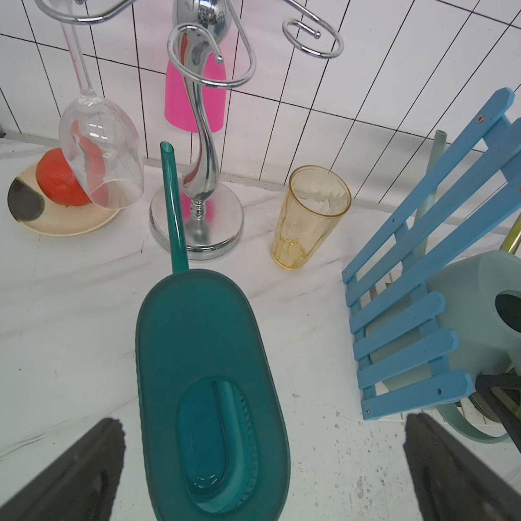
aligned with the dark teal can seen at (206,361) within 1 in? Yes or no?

no

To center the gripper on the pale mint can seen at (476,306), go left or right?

That's right.

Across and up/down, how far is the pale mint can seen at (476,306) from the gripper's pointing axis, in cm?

The gripper should go 21.0 cm right and 6.8 cm down.

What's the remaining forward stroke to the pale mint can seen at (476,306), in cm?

15.7 cm forward.

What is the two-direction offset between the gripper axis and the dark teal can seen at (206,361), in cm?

It's 2.7 cm left and 5.9 cm down.

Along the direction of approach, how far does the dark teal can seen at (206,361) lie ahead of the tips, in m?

Around 0.085 m to go.

